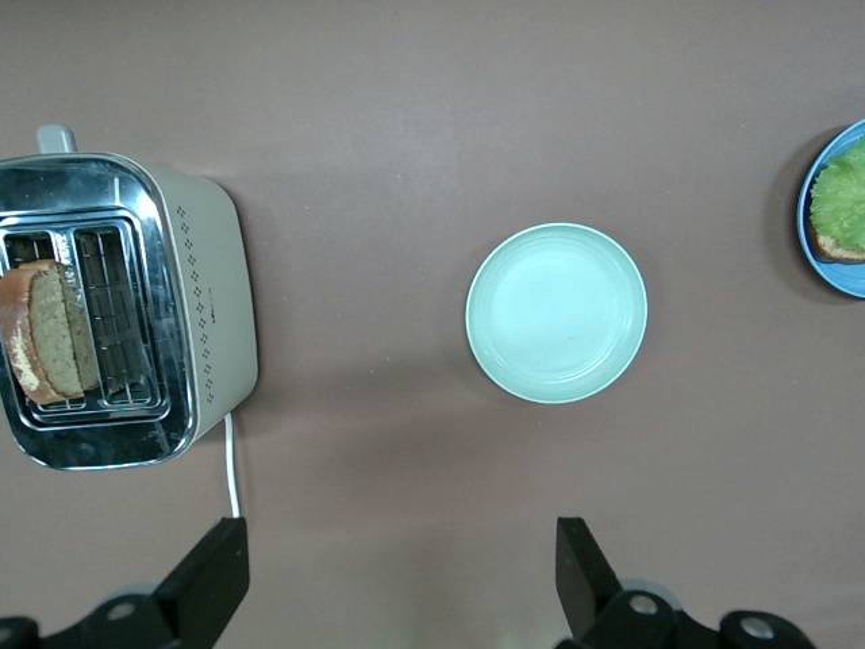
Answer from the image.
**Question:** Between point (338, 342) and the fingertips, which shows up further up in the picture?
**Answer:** Point (338, 342).

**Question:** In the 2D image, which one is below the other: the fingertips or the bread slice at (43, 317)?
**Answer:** The fingertips.

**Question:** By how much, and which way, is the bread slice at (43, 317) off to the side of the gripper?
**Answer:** Left 27.2 cm.

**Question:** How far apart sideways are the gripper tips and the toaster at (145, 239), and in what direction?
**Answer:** Left 21.1 cm.

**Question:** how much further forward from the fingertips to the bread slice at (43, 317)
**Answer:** 21.2 cm.

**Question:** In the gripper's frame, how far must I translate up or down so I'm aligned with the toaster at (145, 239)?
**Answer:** Up 11.0 cm.

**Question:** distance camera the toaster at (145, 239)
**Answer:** 39.4 cm.

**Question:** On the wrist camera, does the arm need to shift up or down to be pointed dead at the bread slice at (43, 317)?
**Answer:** Up.

